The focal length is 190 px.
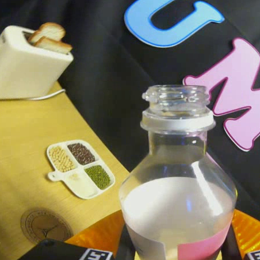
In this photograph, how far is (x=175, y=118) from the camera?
0.270ft

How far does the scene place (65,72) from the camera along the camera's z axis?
70.9cm

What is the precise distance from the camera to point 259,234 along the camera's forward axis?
0.074 metres

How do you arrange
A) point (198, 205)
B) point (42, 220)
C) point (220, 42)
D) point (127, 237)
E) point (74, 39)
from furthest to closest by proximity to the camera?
point (74, 39) → point (220, 42) → point (42, 220) → point (127, 237) → point (198, 205)

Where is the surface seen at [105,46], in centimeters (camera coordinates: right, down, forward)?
(-11.0, -35.2, 64.1)

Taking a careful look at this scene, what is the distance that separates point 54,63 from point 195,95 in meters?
0.446

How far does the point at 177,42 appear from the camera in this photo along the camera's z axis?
1.843 feet

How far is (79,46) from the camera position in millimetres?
674

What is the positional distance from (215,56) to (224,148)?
0.364 meters

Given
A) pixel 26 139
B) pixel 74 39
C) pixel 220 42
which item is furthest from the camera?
pixel 74 39

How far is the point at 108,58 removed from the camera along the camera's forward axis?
2.117 feet

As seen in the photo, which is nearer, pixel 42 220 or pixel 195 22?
pixel 42 220

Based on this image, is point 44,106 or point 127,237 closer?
point 127,237

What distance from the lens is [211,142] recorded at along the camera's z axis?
0.588m

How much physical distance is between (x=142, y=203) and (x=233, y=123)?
57.7 cm

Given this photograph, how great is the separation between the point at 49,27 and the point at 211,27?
1.688ft

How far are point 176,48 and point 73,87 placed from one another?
1.360ft

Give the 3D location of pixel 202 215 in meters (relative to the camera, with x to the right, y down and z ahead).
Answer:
(0.031, 0.047, 0.075)

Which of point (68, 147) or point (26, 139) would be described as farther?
point (68, 147)

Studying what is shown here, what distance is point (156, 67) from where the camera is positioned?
0.599m

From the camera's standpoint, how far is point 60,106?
60.1 cm

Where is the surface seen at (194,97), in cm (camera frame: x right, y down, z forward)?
(2.9, -1.7, 8.2)

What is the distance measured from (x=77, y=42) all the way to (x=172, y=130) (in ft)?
2.475
